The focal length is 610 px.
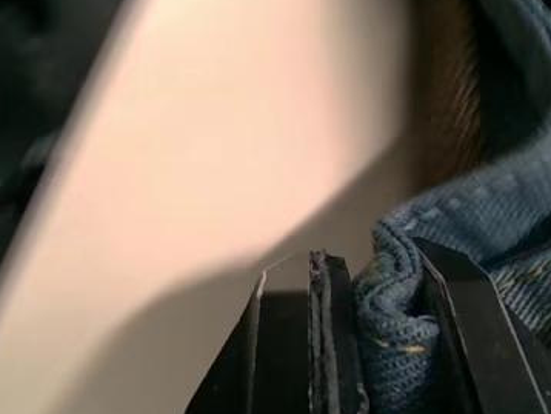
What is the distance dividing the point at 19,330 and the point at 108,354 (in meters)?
0.02

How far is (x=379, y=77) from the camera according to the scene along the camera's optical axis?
0.555 feet

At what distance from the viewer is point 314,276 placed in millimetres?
82

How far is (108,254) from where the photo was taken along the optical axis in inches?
5.03

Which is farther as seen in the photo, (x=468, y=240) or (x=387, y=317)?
(x=468, y=240)

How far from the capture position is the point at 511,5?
0.397 ft

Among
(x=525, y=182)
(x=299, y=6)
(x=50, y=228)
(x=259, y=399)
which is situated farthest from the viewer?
(x=299, y=6)

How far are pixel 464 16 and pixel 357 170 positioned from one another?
4.5 centimetres

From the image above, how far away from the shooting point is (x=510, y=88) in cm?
11.8

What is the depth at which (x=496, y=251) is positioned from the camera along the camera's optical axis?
96mm

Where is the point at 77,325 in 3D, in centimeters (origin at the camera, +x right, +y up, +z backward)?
(-3.8, -2.3, -12.0)

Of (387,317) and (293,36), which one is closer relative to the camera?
(387,317)

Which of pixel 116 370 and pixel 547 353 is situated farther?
pixel 116 370

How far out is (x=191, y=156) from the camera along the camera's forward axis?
0.14m

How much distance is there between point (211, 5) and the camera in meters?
0.17

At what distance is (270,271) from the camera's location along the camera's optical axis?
0.08 m

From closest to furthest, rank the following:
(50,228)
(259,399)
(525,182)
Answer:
(259,399), (525,182), (50,228)

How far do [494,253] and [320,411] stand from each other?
49 millimetres

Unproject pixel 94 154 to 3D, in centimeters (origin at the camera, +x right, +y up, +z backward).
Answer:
(-3.9, 1.2, -13.7)

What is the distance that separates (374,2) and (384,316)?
0.14m

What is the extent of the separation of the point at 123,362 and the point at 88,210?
3.3cm

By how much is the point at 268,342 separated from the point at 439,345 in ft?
0.06

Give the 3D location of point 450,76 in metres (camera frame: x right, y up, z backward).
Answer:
(0.039, 0.029, -0.131)
